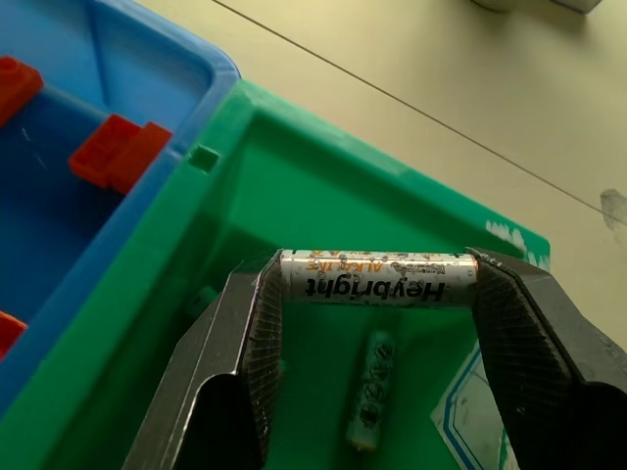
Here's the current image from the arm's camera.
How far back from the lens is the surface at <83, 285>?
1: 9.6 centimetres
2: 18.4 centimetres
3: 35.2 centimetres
1
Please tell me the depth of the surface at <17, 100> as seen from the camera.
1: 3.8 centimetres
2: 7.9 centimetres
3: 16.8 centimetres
3
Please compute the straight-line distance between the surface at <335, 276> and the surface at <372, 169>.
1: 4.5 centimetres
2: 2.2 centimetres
1
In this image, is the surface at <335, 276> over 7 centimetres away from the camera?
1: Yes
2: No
1
